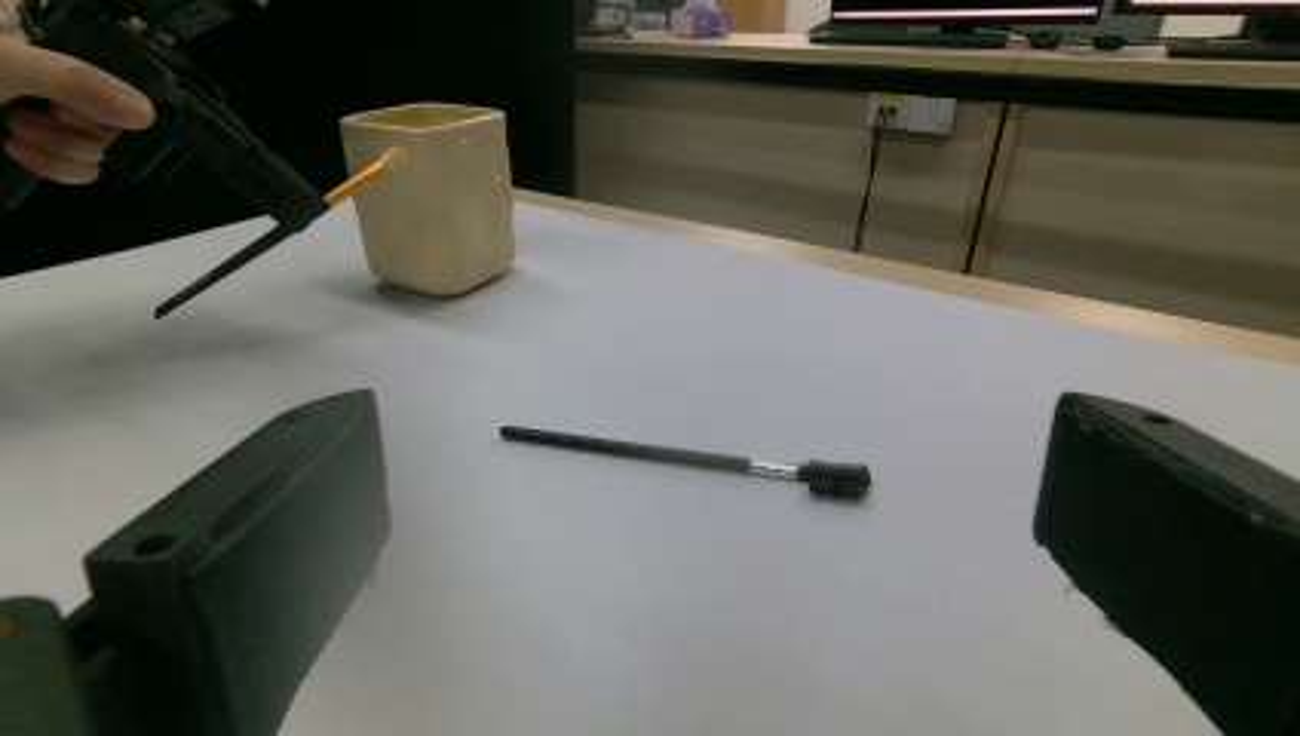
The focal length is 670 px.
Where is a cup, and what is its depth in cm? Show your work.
Location: (436, 210)
Endpoints: (356, 208), (511, 190)
Apparent span = sqrt((511 - 356)**2 + (208 - 190)**2) = 156 px
Real span ~ 9.9 cm
Distance = focal length * real span / apparent span = 670 * 9.9 / 156 = 42.5 cm
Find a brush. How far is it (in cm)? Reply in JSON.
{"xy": [838, 483], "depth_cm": 27.2}
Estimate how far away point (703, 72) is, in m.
1.233
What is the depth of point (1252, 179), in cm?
117.0
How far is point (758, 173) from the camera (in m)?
1.624
